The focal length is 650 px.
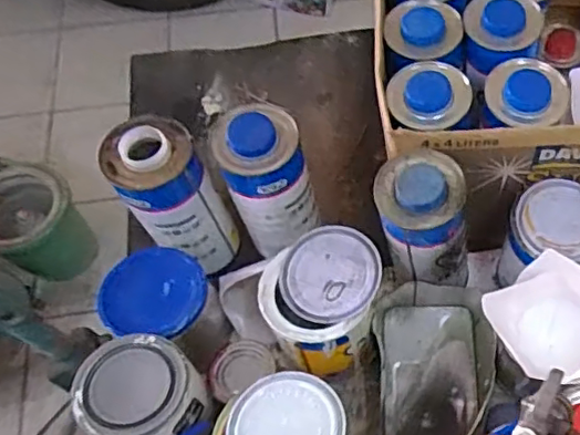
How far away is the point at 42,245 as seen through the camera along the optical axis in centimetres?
163.9

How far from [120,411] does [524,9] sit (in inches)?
21.71

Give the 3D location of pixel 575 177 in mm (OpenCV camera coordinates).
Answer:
(306, -45, 651)

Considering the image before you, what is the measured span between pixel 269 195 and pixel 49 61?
1768 millimetres

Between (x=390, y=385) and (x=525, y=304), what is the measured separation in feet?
0.594

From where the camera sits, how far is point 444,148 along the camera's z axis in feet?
2.000

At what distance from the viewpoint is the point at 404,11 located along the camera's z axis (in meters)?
0.697

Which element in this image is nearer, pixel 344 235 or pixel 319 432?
pixel 319 432

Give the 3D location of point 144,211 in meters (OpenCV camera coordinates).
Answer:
(-0.133, -0.003, 0.696)

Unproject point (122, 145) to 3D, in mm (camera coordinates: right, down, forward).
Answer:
(-145, -64, 667)

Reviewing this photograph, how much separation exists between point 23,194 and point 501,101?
4.537 feet

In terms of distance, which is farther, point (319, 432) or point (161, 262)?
point (161, 262)

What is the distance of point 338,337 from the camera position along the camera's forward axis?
0.605m

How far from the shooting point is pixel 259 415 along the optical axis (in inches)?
21.65

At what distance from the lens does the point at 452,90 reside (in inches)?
24.69

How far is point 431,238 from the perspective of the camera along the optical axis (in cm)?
58.8

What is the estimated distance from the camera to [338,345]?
62.4 cm

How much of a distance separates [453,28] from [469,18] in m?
0.021

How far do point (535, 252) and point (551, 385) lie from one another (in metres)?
0.301

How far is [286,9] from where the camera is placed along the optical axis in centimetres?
219.7
